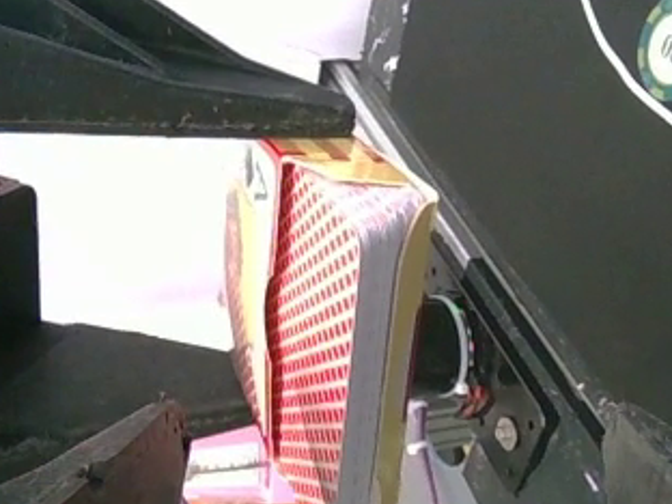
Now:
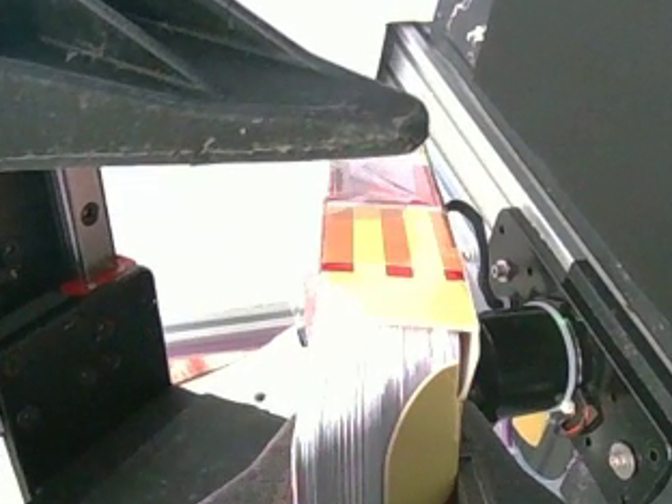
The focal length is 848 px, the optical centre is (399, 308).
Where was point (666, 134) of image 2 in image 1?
[532, 134]
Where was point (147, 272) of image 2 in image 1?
[31, 192]
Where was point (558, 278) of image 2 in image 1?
[457, 276]
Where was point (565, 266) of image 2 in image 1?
[463, 264]
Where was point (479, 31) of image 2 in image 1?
[393, 60]
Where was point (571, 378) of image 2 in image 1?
[464, 361]
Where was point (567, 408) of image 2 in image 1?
[461, 390]
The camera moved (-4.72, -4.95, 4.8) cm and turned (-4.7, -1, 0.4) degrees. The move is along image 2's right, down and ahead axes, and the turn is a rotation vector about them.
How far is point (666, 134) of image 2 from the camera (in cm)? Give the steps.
Same point in image 1: (532, 134)
Lens distortion: small
With the camera's turn undone = (532, 134) rotated by (4.7, 1, -0.4) degrees = (549, 58)
Shift in x = 549 - 666 = -117 px
Pixels from centre = 549 - 399 = 150 px
Depth = (focal length * move right - pixels from centre * move ahead) / shift = (848 * (-4.72) - 150 * 4.8) / (-117) = (-4002.56 - 720) / (-117) = -4722.56 / (-117) = 40.4 cm
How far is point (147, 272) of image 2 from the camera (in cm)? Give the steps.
Same point in image 1: (31, 192)
Lens distortion: small
With the camera's turn undone = (31, 192) rotated by (4.7, 1, -0.4) degrees = (42, 124)
Shift in y = 124 - 272 = -148 px
Pixels from centre = 124 - 308 = -184 px
Depth = (focal length * move down - pixels from centre * move ahead) / shift = (848 * (-4.95) - (-184) * 4.8) / (-148) = (-4197.6 - (-883.2)) / (-148) = -3314.4 / (-148) = 22.4 cm
